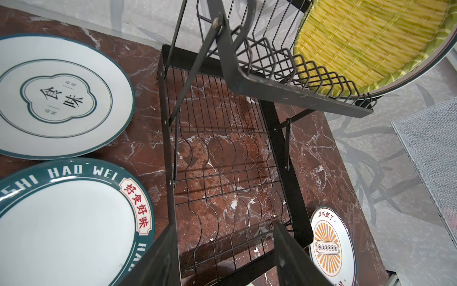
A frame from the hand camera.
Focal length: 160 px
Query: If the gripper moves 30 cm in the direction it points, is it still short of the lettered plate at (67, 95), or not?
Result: Nope.
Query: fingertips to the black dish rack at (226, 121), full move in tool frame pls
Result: The hand-frame displacement from the fingertips to the black dish rack at (226, 121) is 0.3 cm left, 5.6 cm down and 33.6 cm forward.
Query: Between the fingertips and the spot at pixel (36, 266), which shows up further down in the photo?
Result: In the photo, the spot at pixel (36, 266) appears further down.
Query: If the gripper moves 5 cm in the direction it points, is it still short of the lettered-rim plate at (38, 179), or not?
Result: Yep.
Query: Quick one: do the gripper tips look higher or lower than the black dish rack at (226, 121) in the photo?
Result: In the photo, the gripper tips appear lower than the black dish rack at (226, 121).
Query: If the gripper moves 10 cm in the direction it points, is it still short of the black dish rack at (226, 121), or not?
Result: Yep.
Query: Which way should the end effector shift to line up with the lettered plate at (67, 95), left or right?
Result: Hmm, left.
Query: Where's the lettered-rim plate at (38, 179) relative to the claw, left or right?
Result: For the lettered-rim plate at (38, 179), it's left.
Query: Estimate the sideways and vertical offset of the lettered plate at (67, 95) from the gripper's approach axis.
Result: To line the gripper up with the lettered plate at (67, 95) in its own frame, it should move 26.1 cm left and 3.4 cm up.
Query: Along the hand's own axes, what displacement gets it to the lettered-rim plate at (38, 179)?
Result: The gripper should go 24.4 cm left, 4.5 cm down and 10.2 cm forward.
